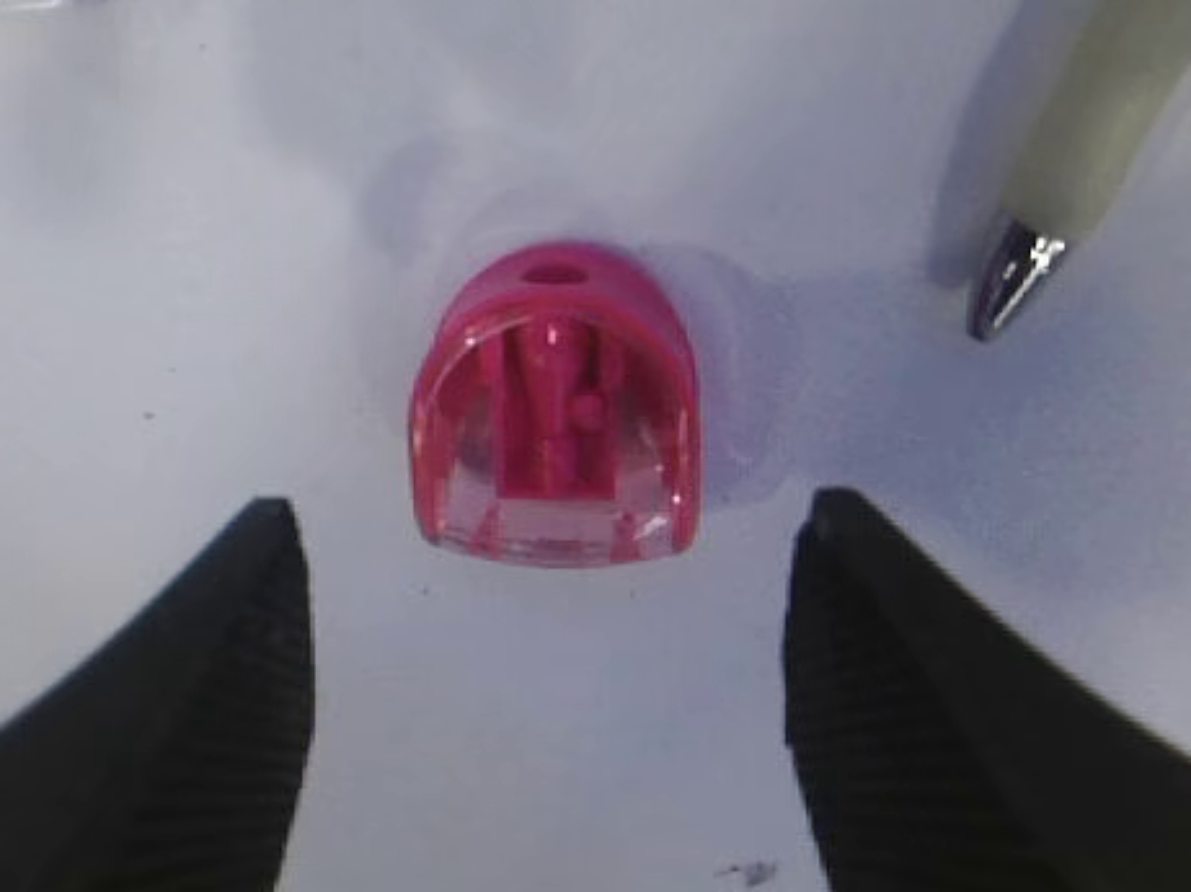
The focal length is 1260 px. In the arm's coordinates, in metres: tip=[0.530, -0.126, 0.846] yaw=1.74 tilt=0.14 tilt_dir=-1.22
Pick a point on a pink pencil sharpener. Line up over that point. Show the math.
Pink pencil sharpener: at (554, 404)
Going straight down, the gripper lands at: (574, 353)
Gap right in the picture ~ -0.002 m
Gap up in the picture ~ -0.008 m
Picture right, in the arm's axes = (cos(yaw), sin(yaw)) = (cos(1.74), sin(1.74)) = (-0.168, 0.986)
Picture up, in the arm's axes = (-sin(yaw), cos(yaw)) = (-0.986, -0.168)
Move = gap right * picture right + gap up * picture up = -0.002 * (-0.168, 0.986) + (-0.008) * (-0.986, -0.168) = (0.008, -0.001) m
Target = tip + move = (0.530, -0.126) + (0.008, -0.001) = (0.538, -0.127) m
Distance to move = sqrt(0.008**2 + (-0.001)**2) = 0.008 m
Lined up to begin with (within 0.02 m)? 0.008 < 0.02, so yes
